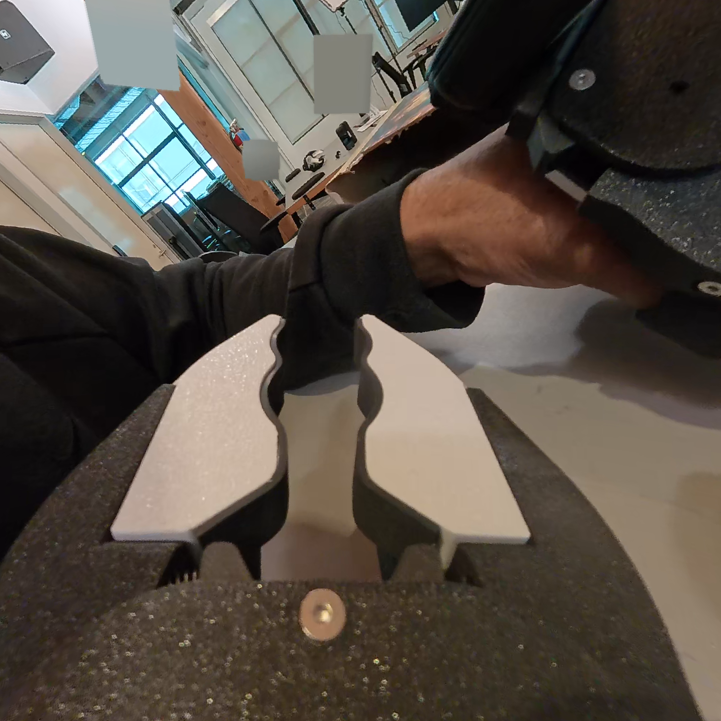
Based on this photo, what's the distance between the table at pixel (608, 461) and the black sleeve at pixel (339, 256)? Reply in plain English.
Measured in 3D, the distance from the table at pixel (608, 461) to the black sleeve at pixel (339, 256) is 5.4 inches.
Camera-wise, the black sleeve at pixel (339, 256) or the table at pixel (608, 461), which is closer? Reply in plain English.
Comparing the black sleeve at pixel (339, 256) and the table at pixel (608, 461), the smaller distance from the camera belongs to the table.
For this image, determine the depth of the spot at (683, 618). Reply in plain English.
From the lens, the spot at (683, 618) is about 4.5 inches away.
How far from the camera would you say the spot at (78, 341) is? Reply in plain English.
Relative to the camera, the spot at (78, 341) sits at a depth of 9.2 inches.
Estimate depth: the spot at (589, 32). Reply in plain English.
The spot at (589, 32) sits 4.0 inches from the camera.
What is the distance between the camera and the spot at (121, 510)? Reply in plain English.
As far as I can tell, the spot at (121, 510) is 2.5 inches from the camera.
